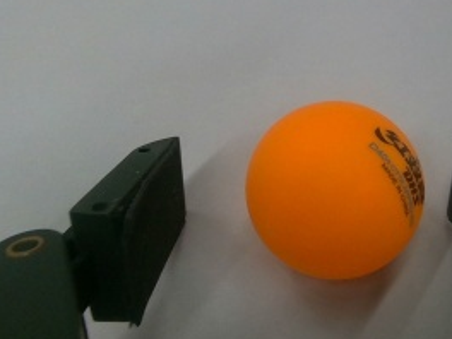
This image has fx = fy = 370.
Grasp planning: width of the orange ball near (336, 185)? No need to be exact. Approximately 4 cm
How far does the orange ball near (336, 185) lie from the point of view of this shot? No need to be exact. Approximately 7 cm
